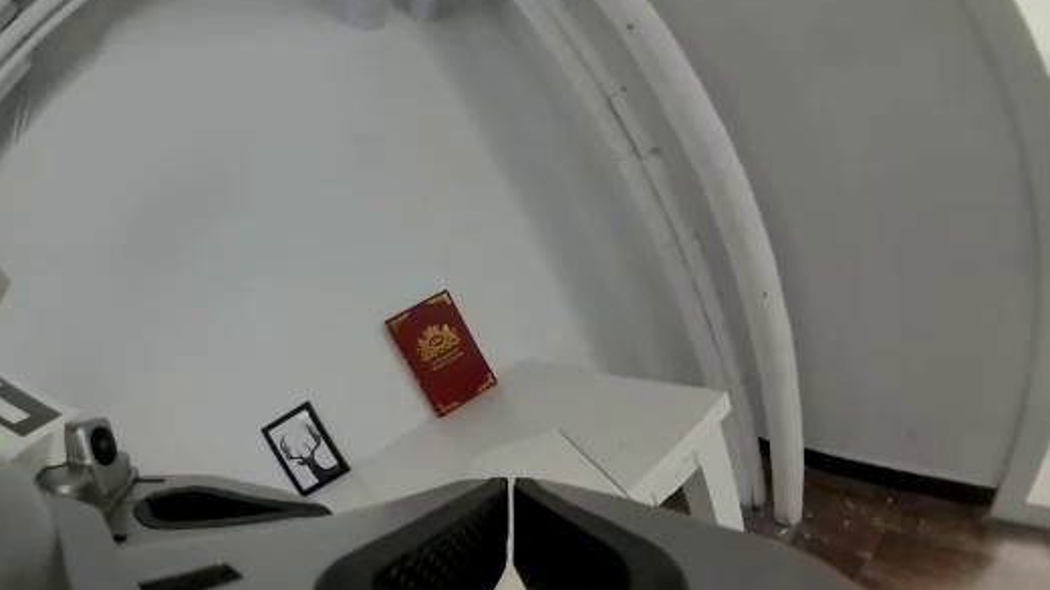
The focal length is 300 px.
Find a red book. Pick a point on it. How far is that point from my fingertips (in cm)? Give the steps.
Where the fingertips would meet: at (494, 479), depth ≈ 10.7 cm
Red book: at (442, 351), depth ≈ 74.1 cm
Ahead = object depth - fingertip depth = 74.1 - 10.7 = 63.4 cm
Right of the fingertips ≈ -17.0 cm
Down from the fingertips ≈ -1.8 cm
Straight-line distance = sqrt(ahead^2 + right^2 + down^2) = sqrt(63.4^2 + (-17.0)^2 + (-1.8)^2) = 65.7 cm
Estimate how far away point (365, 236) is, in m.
0.720
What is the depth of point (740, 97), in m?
0.469
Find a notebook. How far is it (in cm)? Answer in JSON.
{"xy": [553, 454], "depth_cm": 36.6}
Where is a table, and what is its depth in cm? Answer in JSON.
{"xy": [645, 421], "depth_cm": 33.0}
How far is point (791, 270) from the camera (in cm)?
58.1
